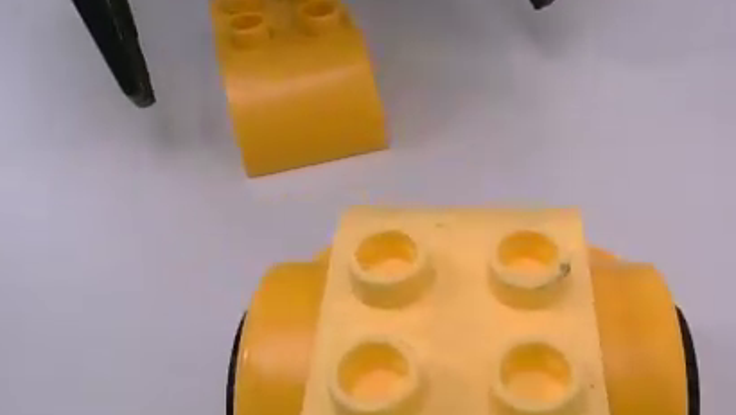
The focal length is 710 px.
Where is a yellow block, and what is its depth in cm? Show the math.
Pixel: (295, 63)
Endpoints: (225, 83), (366, 52)
Apparent size = √((366 - 225)² + (83 - 52)²) = 144 px
Actual size ≈ 3.1 cm
Distance from the camera = focal length × actual size / apparent size = 710 × 3.1 / 144 = 15.3 cm
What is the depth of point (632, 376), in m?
0.081
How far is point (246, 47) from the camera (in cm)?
15.4
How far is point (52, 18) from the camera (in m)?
0.210
